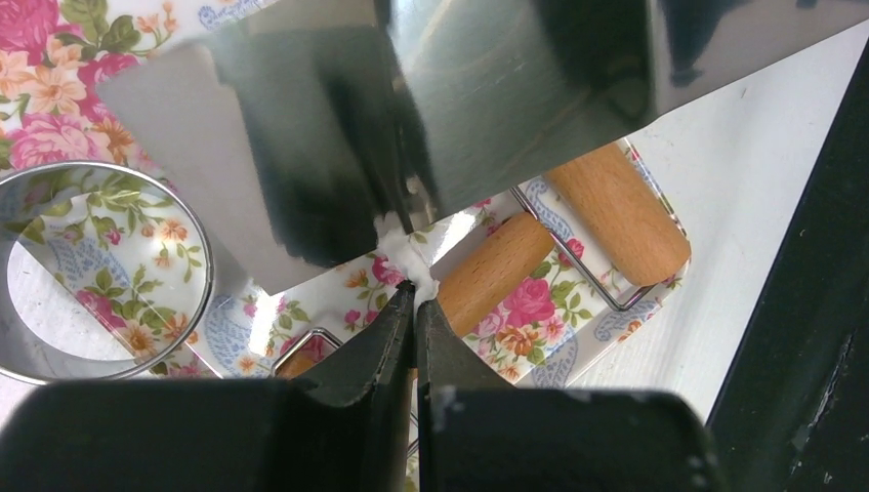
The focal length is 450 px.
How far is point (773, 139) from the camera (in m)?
0.227
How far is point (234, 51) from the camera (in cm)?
9.6
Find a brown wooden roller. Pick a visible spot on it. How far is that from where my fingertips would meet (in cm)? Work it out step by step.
Where the fingertips would meet: pixel (416, 302), depth ≈ 14.9 cm
Brown wooden roller: pixel (598, 183), depth ≈ 17.9 cm
Ahead = object depth − fingertip depth = 17.9 − 14.9 = 3.0 cm
Right of the fingertips ≈ 7.3 cm
Down from the fingertips ≈ -4.4 cm
Distance = √(ahead² + right² + down²) = √(3.0² + 7.3² + (-4.4)²) = 9.0 cm
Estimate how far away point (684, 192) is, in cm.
22.1
